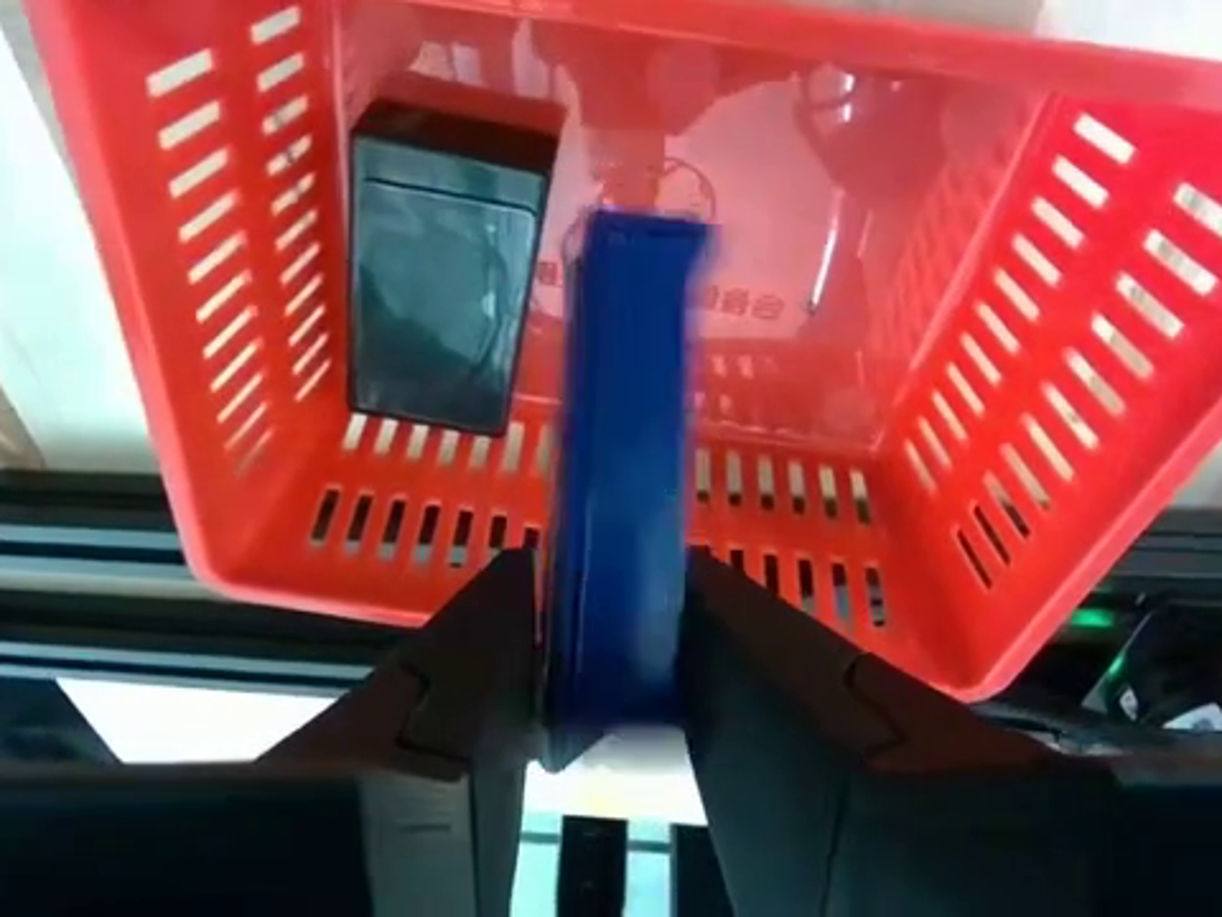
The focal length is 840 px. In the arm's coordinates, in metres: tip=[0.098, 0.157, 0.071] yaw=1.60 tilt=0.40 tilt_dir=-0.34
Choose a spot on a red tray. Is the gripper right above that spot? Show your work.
Red tray: pixel (238, 332)
Where the gripper would land: (621, 595)
Error right in the picture ~ -0.070 m
Error up in the picture ~ 0.006 m
Picture right, in the arm's axes = (cos(yaw), sin(yaw)) = (cos(1.60), sin(1.60)) = (-0.029, 1.000)
Picture up, in the arm's axes = (-sin(yaw), cos(yaw)) = (-1.000, -0.029)
Move = error right * picture right + error up * picture up = -0.070 * (-0.029, 1.000) + 0.006 * (-1.000, -0.029) = (-0.004, -0.070) m
Goal = tip + move = (0.098, 0.157) + (-0.004, -0.070) = (0.094, 0.087) m
Distance to move = sqrt((-0.004)**2 + (-0.070)**2) = 0.070 m
Lined up (within 0.02 m)? 0.070 >= 0.02, so no
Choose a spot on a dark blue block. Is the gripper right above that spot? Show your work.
Dark blue block: pixel (627, 434)
Where the gripper would land: (621, 595)
Error right in the picture ~ -0.001 m
Error up in the picture ~ 0.028 m
Picture right, in the arm's axes = (cos(yaw), sin(yaw)) = (cos(1.60), sin(1.60)) = (-0.029, 1.000)
Picture up, in the arm's axes = (-sin(yaw), cos(yaw)) = (-1.000, -0.029)
Move = error right * picture right + error up * picture up = -0.001 * (-0.029, 1.000) + 0.028 * (-1.000, -0.029) = (-0.028, -0.002) m
Goal = tip + move = (0.098, 0.157) + (-0.028, -0.002) = (0.070, 0.155) m
Distance to move = sqrt((-0.028)**2 + (-0.002)**2) = 0.028 m
Lined up (within 0.02 m)? 0.028 >= 0.02, so no
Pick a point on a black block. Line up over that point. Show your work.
Black block: pixel (441, 281)
Where the gripper would land: (621, 595)
Error right in the picture ~ -0.038 m
Error up in the picture ~ 0.008 m
Picture right, in the arm's axes = (cos(yaw), sin(yaw)) = (cos(1.60), sin(1.60)) = (-0.029, 1.000)
Picture up, in the arm's axes = (-sin(yaw), cos(yaw)) = (-1.000, -0.029)
Move = error right * picture right + error up * picture up = -0.038 * (-0.029, 1.000) + 0.008 * (-1.000, -0.029) = (-0.007, -0.038) m
Goal = tip + move = (0.098, 0.157) + (-0.007, -0.038) = (0.091, 0.119) m
Distance to move = sqrt((-0.007)**2 + (-0.038)**2) = 0.039 m
Lined up already (within 0.02 m)? 0.039 >= 0.02, so no
